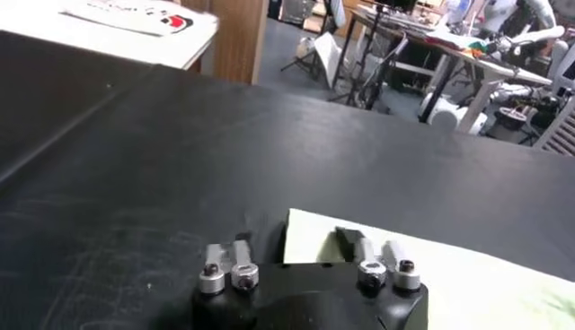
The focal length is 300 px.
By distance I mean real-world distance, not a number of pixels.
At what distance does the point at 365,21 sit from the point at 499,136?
1744 millimetres

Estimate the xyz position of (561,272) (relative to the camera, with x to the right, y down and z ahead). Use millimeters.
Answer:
(267, 104, 287)

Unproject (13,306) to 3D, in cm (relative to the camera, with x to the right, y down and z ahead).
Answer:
(-14.5, 7.4, 15.6)

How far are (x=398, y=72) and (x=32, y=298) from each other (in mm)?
4174

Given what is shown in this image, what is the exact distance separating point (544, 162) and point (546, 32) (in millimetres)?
2379

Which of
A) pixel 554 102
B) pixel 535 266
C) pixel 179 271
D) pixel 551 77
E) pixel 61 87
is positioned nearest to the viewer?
pixel 179 271

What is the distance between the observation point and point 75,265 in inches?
7.09

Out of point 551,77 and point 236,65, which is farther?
point 551,77

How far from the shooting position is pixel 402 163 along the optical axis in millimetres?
392

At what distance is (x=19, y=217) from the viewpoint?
0.651ft

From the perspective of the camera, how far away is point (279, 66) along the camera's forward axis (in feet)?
11.067

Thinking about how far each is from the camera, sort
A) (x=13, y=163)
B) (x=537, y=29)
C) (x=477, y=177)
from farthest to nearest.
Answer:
(x=537, y=29) → (x=477, y=177) → (x=13, y=163)

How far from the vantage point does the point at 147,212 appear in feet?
0.744

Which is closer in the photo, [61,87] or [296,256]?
[296,256]

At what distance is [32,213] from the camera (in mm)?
203

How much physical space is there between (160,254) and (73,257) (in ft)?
0.167

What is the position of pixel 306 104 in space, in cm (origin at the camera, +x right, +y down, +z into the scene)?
(3.1, -9.9, 47.7)

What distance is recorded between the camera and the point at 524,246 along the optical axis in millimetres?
307

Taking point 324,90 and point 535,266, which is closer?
point 535,266

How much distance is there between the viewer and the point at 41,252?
7.17 inches

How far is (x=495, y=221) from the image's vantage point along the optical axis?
1.083ft

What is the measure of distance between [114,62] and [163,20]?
0.911ft

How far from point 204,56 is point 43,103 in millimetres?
727
